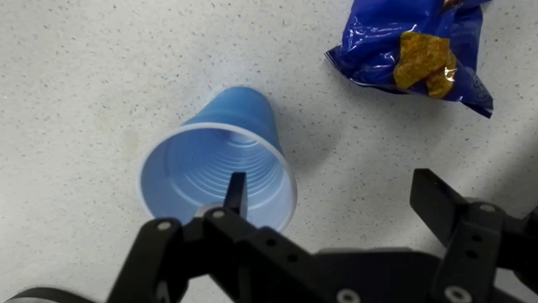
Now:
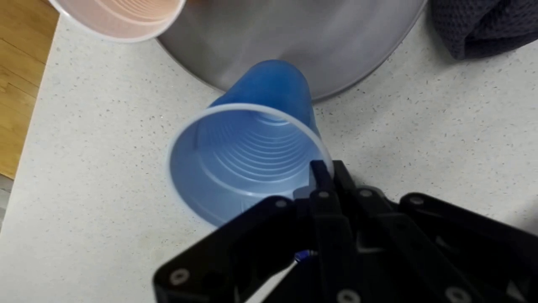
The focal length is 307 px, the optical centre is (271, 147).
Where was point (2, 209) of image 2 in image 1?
out of view
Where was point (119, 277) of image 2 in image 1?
[82, 197]
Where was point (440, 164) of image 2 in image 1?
out of view
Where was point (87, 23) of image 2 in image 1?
out of view
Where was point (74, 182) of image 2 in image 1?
out of view
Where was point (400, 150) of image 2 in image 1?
out of view
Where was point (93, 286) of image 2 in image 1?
[50, 222]
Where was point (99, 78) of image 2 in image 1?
out of view
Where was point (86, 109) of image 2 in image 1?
out of view
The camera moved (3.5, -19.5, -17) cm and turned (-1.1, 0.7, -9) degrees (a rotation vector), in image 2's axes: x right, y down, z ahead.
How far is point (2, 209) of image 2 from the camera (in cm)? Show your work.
In image 1: out of view, so can't triangulate
Depth by eye ≈ 162.4 cm
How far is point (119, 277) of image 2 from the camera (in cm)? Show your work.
In image 1: (82, 197)
Lens distortion: small
With the camera's turn undone = (82, 197) rotated by (1.1, -0.7, 9) degrees = (72, 161)
Parallax in y = 161 - 277 = -116 px
Pixels from centre = 161 - 147 = 14 px
Depth = (focal length · move down - pixels from centre · move ahead) / parallax = (307 · (-19.5) - 14 · (-17)) / (-116) = (-5986.5 - (-238)) / (-116) = -5748.5 / (-116) = 49.6 cm
